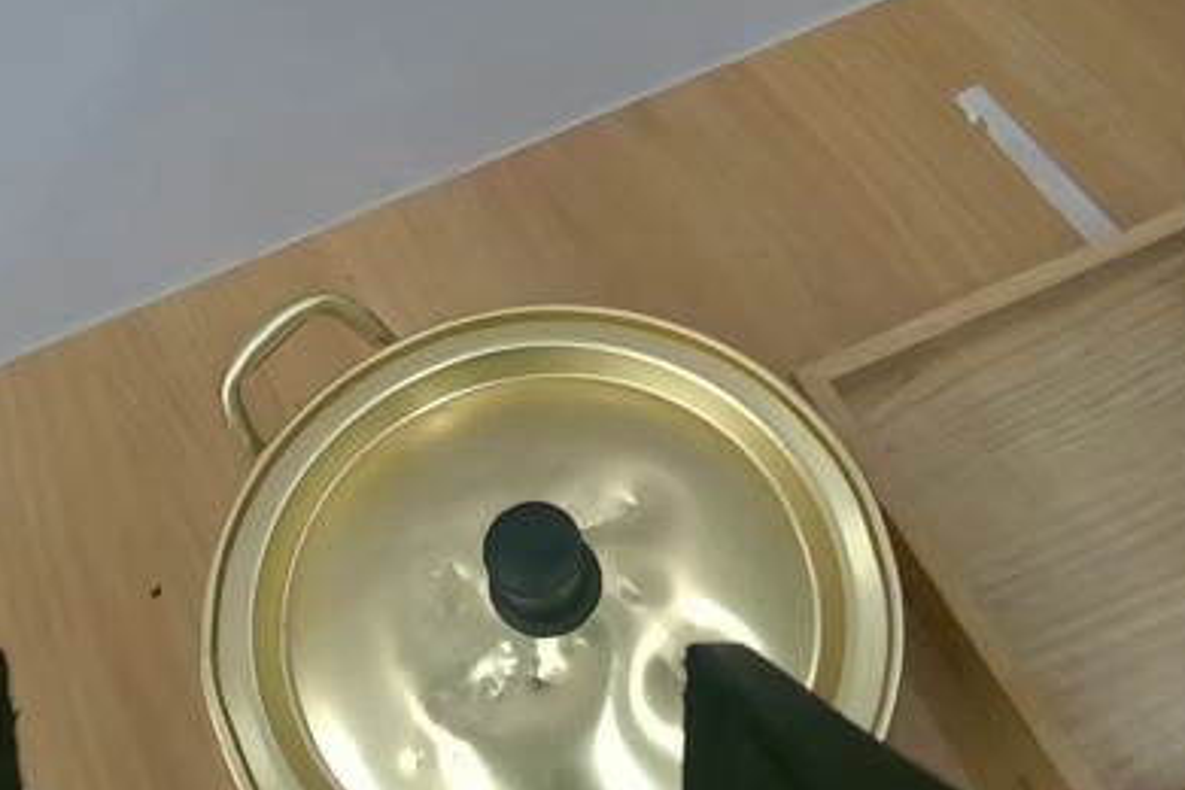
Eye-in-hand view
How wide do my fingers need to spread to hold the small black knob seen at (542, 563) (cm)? 2.6 cm
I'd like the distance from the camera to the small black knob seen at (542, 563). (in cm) 26.4 cm
